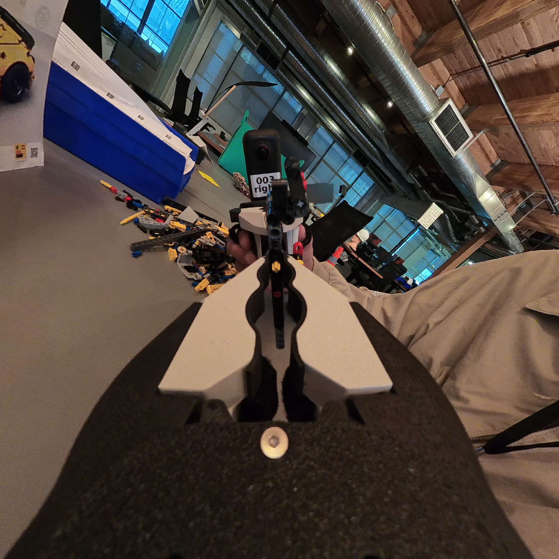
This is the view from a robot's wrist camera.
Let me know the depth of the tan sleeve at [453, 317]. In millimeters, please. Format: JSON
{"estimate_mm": 392}

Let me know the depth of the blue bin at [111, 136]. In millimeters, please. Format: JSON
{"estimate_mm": 362}

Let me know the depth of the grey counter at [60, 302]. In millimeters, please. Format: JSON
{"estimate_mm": 187}

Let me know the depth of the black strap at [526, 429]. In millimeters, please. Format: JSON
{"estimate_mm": 261}

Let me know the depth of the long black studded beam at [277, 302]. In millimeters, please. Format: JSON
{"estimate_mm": 146}

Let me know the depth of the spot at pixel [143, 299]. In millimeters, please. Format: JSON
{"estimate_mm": 243}

